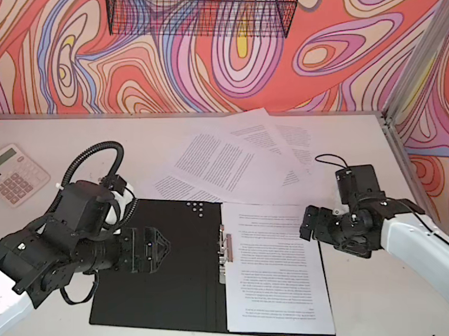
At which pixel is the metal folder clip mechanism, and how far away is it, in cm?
(225, 239), 97.3 cm
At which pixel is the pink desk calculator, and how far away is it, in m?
(10, 171), 1.071 m
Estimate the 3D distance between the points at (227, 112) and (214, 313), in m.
0.609
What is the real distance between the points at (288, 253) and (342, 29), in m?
0.571
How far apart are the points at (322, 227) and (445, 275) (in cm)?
30.6
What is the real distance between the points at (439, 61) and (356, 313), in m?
0.660
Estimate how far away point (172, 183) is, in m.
1.088
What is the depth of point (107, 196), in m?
0.575
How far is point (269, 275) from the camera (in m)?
0.928
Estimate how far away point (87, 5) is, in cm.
101.6
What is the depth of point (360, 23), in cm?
107.1
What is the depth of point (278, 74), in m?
1.183
